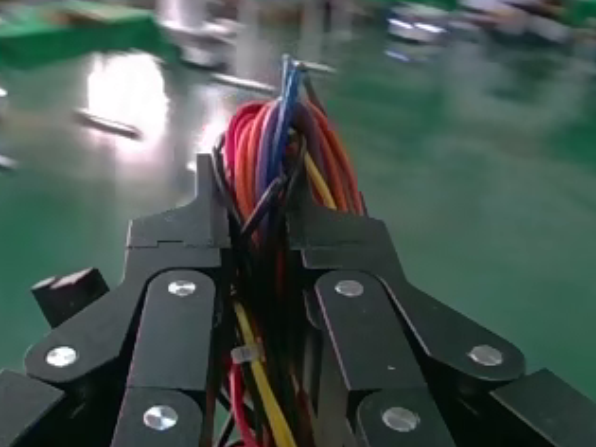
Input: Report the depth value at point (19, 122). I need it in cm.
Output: 438.1
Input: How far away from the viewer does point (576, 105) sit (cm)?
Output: 588.8
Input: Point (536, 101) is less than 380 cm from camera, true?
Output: no
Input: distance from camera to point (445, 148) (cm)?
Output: 480.9
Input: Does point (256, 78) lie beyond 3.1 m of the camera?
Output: yes
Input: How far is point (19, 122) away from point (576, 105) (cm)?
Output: 374.7
